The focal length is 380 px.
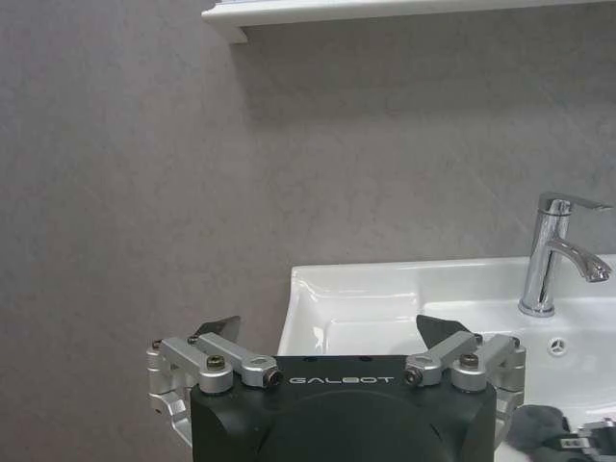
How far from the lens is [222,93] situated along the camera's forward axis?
23.35 inches

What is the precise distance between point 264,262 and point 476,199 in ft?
1.225

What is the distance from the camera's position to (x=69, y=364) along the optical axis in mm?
749

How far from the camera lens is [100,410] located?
77.9 centimetres

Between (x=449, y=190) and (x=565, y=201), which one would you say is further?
(x=449, y=190)

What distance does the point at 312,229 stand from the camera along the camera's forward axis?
0.648 meters

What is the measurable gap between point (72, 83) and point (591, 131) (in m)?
0.823

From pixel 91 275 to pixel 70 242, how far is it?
0.231ft

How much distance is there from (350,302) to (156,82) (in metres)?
0.469

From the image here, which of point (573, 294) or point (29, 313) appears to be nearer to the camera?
point (573, 294)

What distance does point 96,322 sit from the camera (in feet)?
2.362

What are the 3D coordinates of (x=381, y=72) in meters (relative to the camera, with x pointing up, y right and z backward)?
(0.248, 0.110, -0.574)

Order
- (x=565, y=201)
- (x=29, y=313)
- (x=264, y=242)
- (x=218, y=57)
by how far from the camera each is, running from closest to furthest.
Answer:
1. (x=565, y=201)
2. (x=218, y=57)
3. (x=264, y=242)
4. (x=29, y=313)

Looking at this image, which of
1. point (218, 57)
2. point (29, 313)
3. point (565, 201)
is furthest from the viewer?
point (29, 313)

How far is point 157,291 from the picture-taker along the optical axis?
695 millimetres

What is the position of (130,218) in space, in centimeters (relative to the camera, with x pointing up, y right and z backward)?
(3.1, -31.0, -65.8)

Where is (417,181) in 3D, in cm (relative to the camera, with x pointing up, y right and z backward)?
(8.9, 17.6, -61.8)

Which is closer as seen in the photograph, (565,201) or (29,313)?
(565,201)

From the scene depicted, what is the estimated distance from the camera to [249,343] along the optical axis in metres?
0.718

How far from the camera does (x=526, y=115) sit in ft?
1.915

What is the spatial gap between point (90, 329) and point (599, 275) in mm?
828

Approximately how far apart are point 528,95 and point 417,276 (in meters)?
0.328

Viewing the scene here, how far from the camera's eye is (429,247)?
0.649 metres
